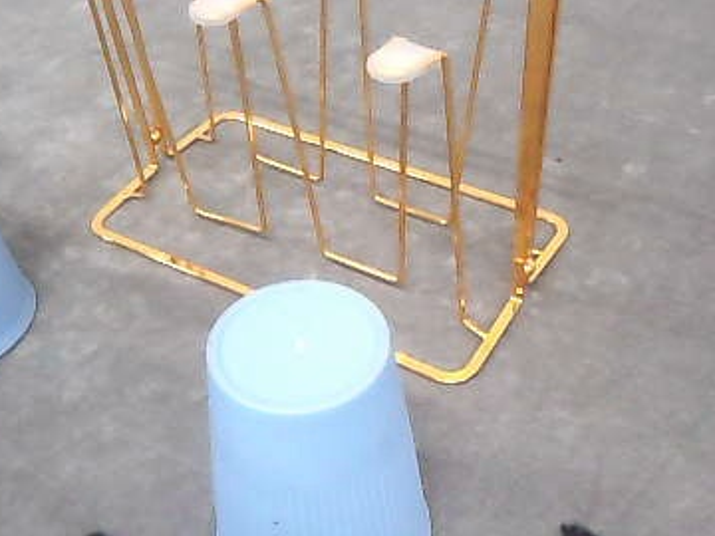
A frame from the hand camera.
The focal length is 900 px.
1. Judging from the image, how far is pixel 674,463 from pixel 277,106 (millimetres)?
323
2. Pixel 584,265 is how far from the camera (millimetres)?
441
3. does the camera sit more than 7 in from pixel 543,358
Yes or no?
Yes
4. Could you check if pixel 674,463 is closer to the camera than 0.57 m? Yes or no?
Yes
